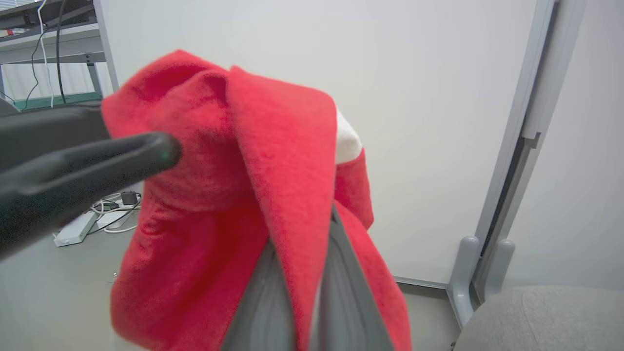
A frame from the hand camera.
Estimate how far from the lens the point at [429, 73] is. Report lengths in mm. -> 472 millimeters
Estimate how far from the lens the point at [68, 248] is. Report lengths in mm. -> 898 millimeters
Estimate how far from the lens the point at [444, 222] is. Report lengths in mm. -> 581 millimeters
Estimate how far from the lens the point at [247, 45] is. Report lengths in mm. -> 533 millimeters
